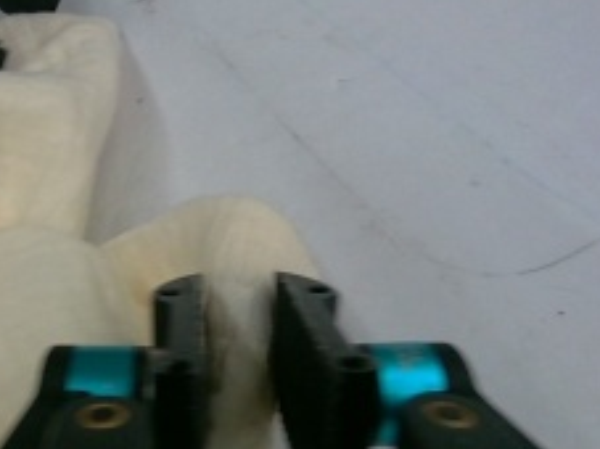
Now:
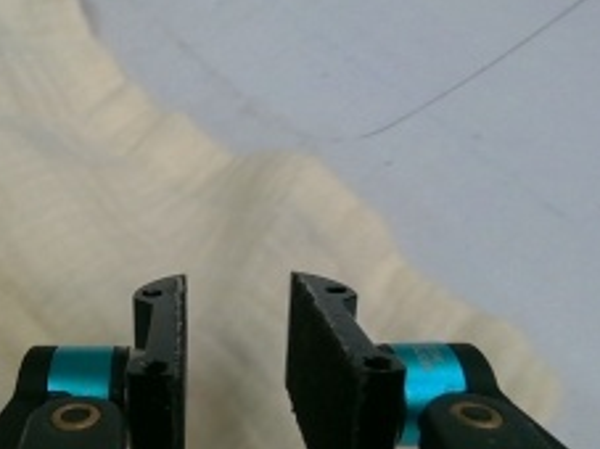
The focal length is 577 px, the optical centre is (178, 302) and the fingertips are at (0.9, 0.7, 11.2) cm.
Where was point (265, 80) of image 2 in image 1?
[397, 187]
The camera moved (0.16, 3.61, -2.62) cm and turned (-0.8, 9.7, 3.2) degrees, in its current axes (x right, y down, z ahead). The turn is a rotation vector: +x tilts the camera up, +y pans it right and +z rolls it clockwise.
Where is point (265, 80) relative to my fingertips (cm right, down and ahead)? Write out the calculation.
Match in image 1: (397, 187)
Lens distortion: small
Corrected for the turn = (397, 187) rotated by (0.8, -9.7, -3.2) degrees = (285, 175)
Parallax in y = 175 - 80 = 95 px
Pixels from centre = 175 - 302 = -127 px
Depth = (focal length * move down - pixels from centre * move ahead) / parallax = (577 * 3.61 - (-127) * (-2.62)) / 95 = (2082.97 - 332.74) / 95 = 1750.23 / 95 = 18.4 cm
Right of the camera = (x - centre x) * depth / focal length = (265 - 178) * 18.4 / 577 = 2.8 cm
Down from the camera = (y - centre y) * depth / focal length = (80 - 302) * 18.4 / 577 = -7.1 cm
Offset = (right, down, depth) - fingertips = (2.8, -7.1, 18.4) - (0.9, 0.7, 11.2) = (1.9, -7.8, 7.2) cm
Is that point where the fingertips would close? no
